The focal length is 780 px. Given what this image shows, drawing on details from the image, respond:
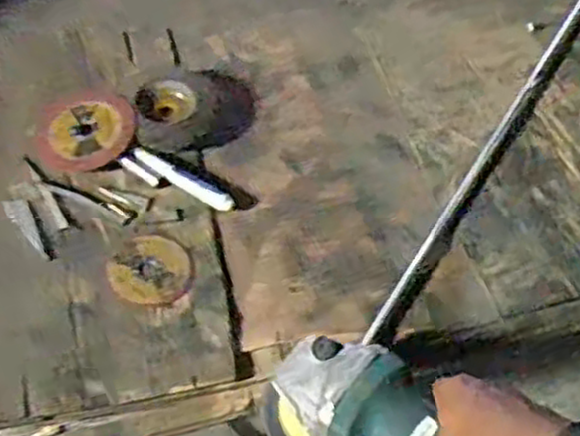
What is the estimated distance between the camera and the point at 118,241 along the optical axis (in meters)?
0.65

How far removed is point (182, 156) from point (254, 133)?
0.255 ft

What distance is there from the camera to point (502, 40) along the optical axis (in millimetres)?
843

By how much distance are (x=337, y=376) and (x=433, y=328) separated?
154 millimetres

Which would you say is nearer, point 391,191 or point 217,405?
point 217,405

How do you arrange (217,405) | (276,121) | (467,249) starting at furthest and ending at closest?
(276,121) → (467,249) → (217,405)

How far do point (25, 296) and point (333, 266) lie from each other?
0.831ft

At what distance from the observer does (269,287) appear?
64.6 cm

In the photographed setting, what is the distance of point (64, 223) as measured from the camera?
0.65 meters

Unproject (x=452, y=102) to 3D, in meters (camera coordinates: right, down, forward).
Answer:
(0.160, -0.113, 0.781)

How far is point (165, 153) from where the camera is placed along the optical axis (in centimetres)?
70.0

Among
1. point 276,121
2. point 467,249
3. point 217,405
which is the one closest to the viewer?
point 217,405

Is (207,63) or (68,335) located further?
(207,63)

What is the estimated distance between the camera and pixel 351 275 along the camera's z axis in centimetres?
66.1

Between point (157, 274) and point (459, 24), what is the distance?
445 mm

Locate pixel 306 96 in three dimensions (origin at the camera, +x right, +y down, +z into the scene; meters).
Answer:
(0.016, -0.119, 0.774)

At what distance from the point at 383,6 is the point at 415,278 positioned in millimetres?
348

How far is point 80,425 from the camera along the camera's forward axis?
0.57 m

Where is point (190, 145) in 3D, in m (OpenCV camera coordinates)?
(-0.090, -0.066, 0.709)

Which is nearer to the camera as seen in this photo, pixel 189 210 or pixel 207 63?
pixel 189 210

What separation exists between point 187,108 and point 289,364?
0.29m

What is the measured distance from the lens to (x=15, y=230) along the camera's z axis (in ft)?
2.08

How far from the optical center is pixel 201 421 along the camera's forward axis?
59.1 centimetres
